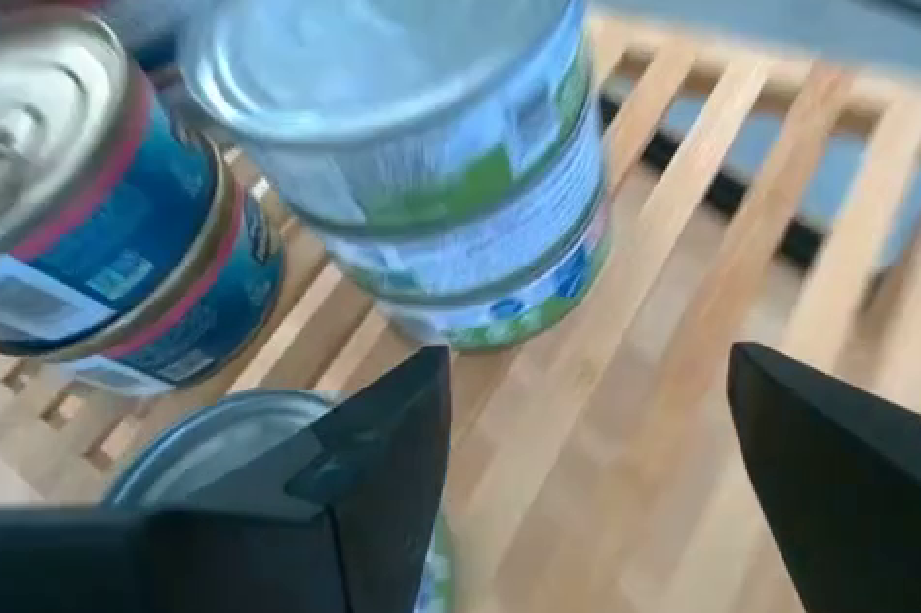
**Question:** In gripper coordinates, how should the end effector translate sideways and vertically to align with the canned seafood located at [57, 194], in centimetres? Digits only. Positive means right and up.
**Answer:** [-11.5, 2.4]

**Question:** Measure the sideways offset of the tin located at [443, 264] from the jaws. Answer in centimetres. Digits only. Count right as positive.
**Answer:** -3.1

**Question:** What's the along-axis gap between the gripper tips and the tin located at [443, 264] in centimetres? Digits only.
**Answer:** 4.2

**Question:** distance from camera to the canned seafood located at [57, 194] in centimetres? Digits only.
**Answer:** 13.9

